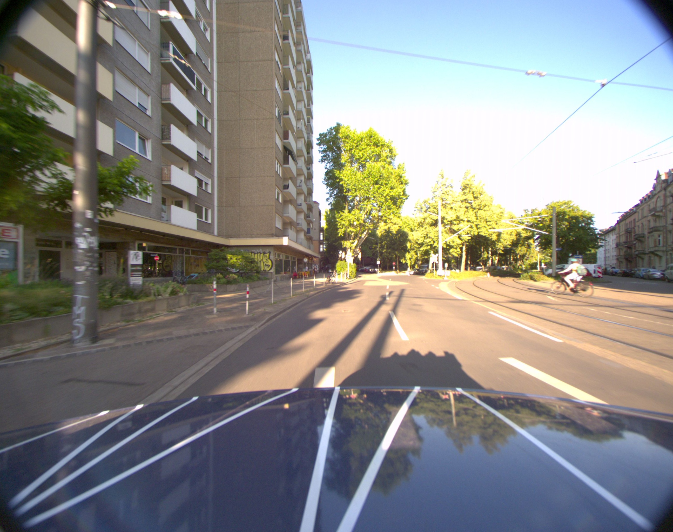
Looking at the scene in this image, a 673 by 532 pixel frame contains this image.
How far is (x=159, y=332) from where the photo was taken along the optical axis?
18.8 ft

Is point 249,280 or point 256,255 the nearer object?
point 249,280

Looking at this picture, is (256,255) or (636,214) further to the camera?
(636,214)

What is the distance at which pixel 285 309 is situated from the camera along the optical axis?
29.8 ft

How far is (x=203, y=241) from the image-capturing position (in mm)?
18908

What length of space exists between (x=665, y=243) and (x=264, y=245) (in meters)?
70.6

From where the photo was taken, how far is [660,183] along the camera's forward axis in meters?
44.2

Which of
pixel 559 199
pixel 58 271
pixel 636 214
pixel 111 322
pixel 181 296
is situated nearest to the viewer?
pixel 111 322

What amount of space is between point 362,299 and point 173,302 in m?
7.81

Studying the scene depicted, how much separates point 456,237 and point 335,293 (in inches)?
1097

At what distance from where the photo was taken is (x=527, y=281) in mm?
23375

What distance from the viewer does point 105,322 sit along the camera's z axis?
5.63m

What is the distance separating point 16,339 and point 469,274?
39122mm

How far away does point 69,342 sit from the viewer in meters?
4.84

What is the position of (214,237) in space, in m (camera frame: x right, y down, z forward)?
(-10.19, -2.54, 19.57)

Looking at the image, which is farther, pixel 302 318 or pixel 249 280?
pixel 249 280

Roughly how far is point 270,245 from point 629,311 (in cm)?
2161

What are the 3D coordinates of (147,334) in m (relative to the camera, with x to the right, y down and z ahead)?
(-4.50, 1.55, 5.59)

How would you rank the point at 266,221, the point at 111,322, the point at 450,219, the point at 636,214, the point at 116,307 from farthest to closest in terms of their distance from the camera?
the point at 636,214
the point at 450,219
the point at 266,221
the point at 116,307
the point at 111,322

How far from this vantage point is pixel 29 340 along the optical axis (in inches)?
170

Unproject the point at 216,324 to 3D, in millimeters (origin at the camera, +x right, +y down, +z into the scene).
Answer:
(-3358, 1557, 6551)

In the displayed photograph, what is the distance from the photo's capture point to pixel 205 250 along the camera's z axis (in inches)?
786

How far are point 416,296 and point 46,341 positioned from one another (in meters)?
12.7
